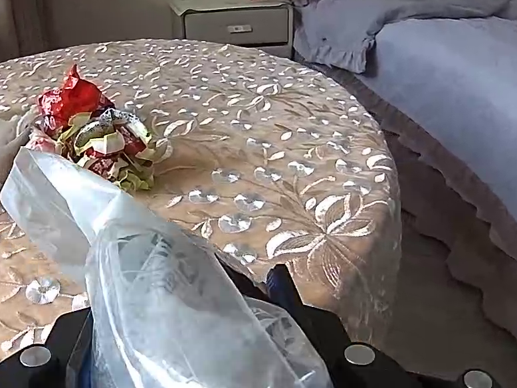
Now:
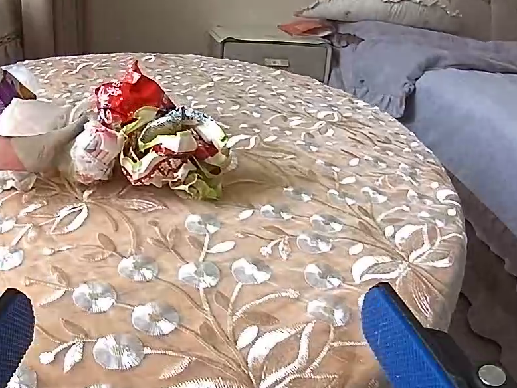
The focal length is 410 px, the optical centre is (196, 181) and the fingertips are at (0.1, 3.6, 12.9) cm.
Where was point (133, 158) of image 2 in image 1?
[71, 162]
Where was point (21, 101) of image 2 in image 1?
out of view
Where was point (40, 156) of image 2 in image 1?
out of view
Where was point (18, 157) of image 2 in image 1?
out of view
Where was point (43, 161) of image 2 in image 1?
out of view
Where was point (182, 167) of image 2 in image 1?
[113, 165]
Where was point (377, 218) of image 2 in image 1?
[300, 192]
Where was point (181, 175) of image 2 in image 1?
[113, 172]
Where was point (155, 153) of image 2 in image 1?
[88, 157]
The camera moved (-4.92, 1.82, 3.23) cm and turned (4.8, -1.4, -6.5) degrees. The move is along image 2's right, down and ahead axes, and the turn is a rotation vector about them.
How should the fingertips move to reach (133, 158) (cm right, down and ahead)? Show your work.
Match in image 1: (71, 162)
Lens distortion: too large to triangulate
Depth by eye ≈ 30.6 cm
Right of the camera = (x - centre x) * depth / focal length = (133 - 196) * 30.6 / 410 = -4.7 cm
Down from the camera = (y - centre y) * depth / focal length = (158 - 181) * 30.6 / 410 = -1.7 cm
Offset = (right, down, depth) - fingertips = (-4.7, -1.7, 30.6) - (0.1, 3.6, 12.9) = (-4.8, -5.3, 17.7) cm
If I closed now, would that point be between the fingertips? no
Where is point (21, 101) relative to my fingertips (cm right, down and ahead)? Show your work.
Match in image 1: out of view, so can't triangulate
Depth by eye ≈ 31.7 cm
Right of the camera ≈ -14.7 cm
Down from the camera ≈ -6.6 cm
Offset = (right, down, depth) - fingertips = (-14.7, -6.6, 31.7) - (0.1, 3.6, 12.9) = (-14.8, -10.2, 18.8) cm
If I closed now, would that point be between the fingertips? no
